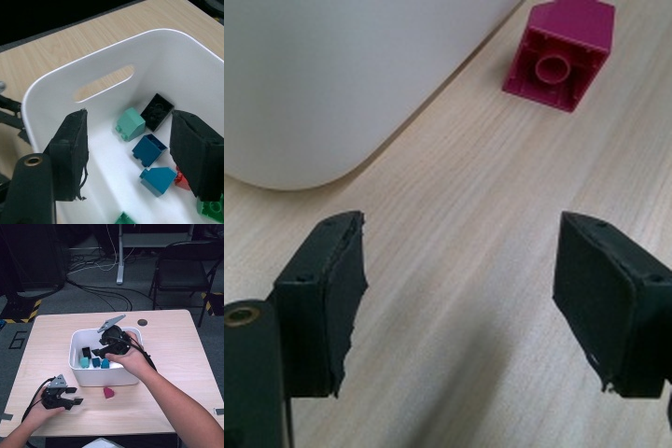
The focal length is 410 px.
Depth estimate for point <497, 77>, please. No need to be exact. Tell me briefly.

The depth of point <497, 77> is 18 centimetres.

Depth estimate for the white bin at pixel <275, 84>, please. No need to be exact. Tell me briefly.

The depth of the white bin at pixel <275, 84> is 9 centimetres.

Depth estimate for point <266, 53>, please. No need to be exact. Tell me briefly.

The depth of point <266, 53> is 8 centimetres.

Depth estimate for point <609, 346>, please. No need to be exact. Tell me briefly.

The depth of point <609, 346> is 7 centimetres.

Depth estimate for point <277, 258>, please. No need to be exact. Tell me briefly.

The depth of point <277, 258> is 12 centimetres.

